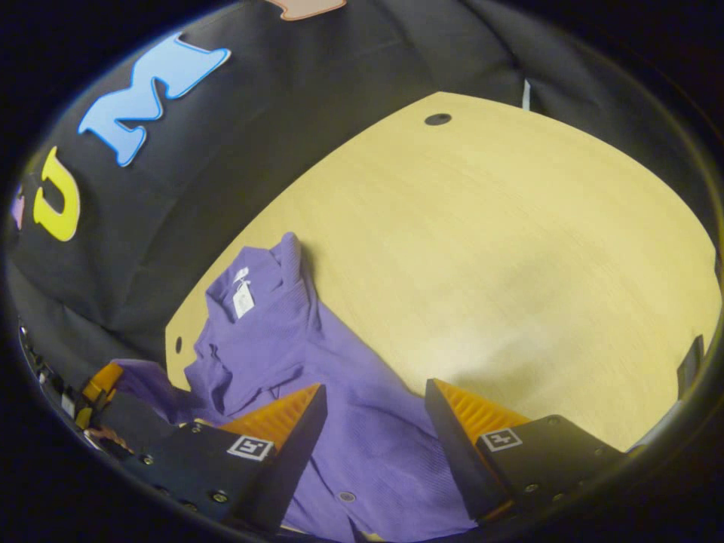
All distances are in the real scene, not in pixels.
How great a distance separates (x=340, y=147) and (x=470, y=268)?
46.8 cm

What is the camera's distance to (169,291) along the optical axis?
60.2 cm

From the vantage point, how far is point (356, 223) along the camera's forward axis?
13.75 inches

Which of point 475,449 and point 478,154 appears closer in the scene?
point 475,449

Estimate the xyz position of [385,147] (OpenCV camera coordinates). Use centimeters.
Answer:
(4.4, -27.7, 41.8)

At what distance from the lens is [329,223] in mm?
385

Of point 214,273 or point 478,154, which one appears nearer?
point 478,154

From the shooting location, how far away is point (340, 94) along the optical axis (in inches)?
15.78

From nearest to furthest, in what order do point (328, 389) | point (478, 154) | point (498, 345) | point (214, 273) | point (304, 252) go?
point (498, 345) < point (328, 389) < point (478, 154) < point (304, 252) < point (214, 273)

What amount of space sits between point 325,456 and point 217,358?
291 mm

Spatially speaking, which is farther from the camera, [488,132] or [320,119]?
[320,119]

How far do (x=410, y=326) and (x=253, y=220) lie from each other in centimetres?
51.3

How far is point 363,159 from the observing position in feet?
1.42

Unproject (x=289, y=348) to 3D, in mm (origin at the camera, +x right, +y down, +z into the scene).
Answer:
(-91, 108, 281)

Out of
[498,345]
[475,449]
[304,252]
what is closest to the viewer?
[475,449]

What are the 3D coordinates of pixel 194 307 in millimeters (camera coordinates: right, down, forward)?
(-471, 110, 560)

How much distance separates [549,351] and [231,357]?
1.432ft

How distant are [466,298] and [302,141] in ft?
1.65

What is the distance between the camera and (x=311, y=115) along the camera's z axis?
1.385 ft

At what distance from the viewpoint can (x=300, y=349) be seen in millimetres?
269

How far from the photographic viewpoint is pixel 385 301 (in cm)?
26.3

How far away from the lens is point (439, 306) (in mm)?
226

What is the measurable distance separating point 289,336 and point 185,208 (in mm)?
461
